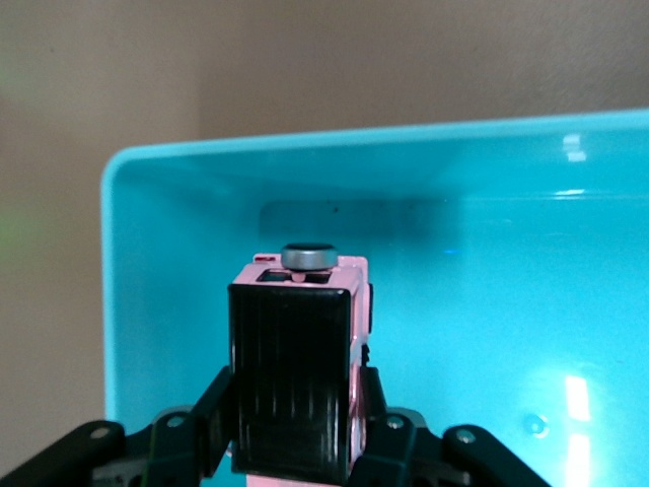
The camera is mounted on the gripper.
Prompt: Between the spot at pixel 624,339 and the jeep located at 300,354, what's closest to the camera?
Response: The jeep located at 300,354

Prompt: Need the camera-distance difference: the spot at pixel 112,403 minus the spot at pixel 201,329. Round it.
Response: -5 cm

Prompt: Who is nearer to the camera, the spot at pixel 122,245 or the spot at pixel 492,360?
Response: The spot at pixel 122,245

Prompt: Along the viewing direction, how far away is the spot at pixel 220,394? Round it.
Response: 13 cm

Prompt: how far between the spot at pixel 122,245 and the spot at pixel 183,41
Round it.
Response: 16 cm

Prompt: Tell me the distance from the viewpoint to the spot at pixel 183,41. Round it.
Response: 24 cm

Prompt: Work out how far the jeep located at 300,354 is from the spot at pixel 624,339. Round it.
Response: 17 cm

